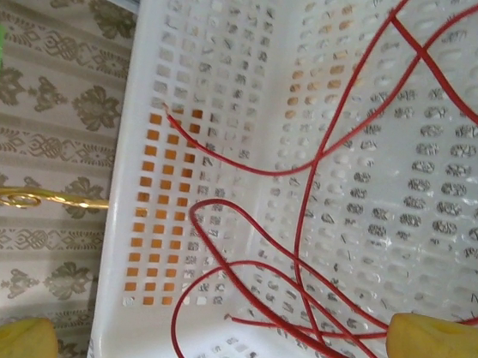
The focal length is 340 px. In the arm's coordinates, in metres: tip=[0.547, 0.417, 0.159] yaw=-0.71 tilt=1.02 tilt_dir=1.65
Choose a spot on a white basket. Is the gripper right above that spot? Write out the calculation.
White basket: at (197, 86)
Where the gripper would land: (405, 302)
Error right in the picture ~ -0.091 m
Error up in the picture ~ 0.142 m
Picture right, in the arm's axes = (cos(yaw), sin(yaw)) = (cos(-0.71), sin(-0.71)) = (0.758, -0.652)
Picture up, in the arm's axes = (-sin(yaw), cos(yaw)) = (0.652, 0.758)
Move = error right * picture right + error up * picture up = -0.091 * (0.758, -0.652) + 0.142 * (0.652, 0.758) = (0.024, 0.167) m
Target = tip + move = (0.547, 0.417) + (0.024, 0.167) = (0.571, 0.584) m
Distance to move = sqrt(0.024**2 + 0.167**2) = 0.169 m
Lined up (within 0.02 m)? 0.169 >= 0.02, so no
